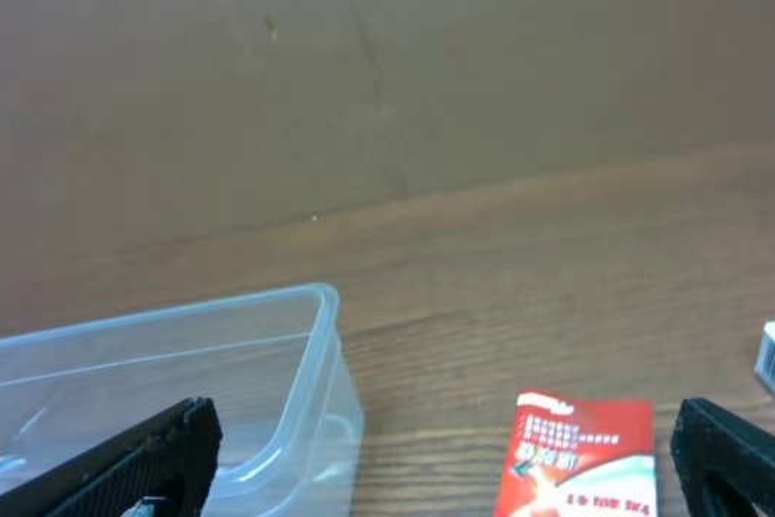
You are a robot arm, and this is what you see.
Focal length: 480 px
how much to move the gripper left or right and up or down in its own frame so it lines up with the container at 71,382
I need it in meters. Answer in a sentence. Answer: It's 0.265 m to the left and 0.156 m down in the gripper's frame.
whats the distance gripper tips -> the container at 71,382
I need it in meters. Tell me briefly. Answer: 0.365 m away.
